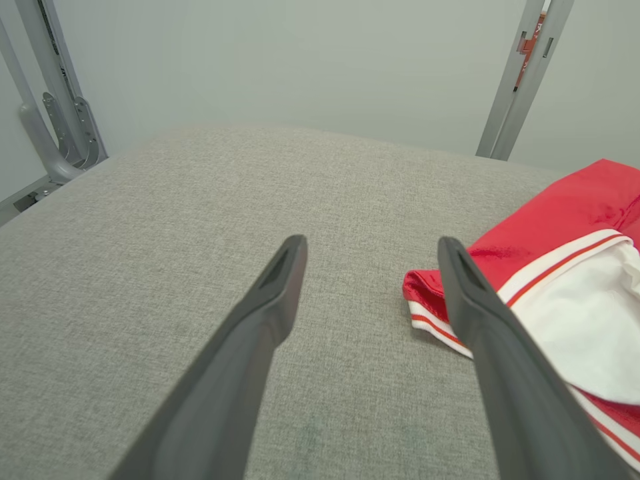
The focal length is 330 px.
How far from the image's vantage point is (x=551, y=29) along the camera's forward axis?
0.522 metres

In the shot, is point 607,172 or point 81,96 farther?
point 81,96

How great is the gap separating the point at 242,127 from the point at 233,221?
221mm

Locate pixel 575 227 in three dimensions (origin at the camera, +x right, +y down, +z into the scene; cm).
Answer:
(20.1, -1.0, 23.1)

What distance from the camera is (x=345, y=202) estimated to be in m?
0.295

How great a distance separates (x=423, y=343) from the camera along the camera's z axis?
0.190 meters

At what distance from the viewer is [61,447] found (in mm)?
159

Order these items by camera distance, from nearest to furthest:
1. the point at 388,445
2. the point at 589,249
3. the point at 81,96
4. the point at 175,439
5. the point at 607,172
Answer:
the point at 175,439 → the point at 388,445 → the point at 589,249 → the point at 607,172 → the point at 81,96

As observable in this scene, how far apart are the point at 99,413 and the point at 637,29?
0.874m

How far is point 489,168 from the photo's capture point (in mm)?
377

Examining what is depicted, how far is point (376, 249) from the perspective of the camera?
0.813 feet

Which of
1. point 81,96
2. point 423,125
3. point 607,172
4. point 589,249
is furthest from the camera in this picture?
point 81,96

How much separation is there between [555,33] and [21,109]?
109.2cm

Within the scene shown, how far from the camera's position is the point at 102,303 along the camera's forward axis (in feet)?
0.704

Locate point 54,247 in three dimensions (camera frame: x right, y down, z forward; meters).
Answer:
(-0.192, 0.005, 0.255)

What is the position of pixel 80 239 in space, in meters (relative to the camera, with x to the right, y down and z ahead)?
(-0.177, -0.001, 0.260)

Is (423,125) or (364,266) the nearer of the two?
(364,266)

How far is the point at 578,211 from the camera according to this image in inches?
9.41

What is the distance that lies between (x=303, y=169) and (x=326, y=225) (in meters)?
0.099

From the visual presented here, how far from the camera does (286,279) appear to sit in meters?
0.089

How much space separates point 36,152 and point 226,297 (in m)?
0.854

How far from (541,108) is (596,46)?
13.5cm

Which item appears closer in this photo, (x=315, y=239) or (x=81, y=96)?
(x=315, y=239)
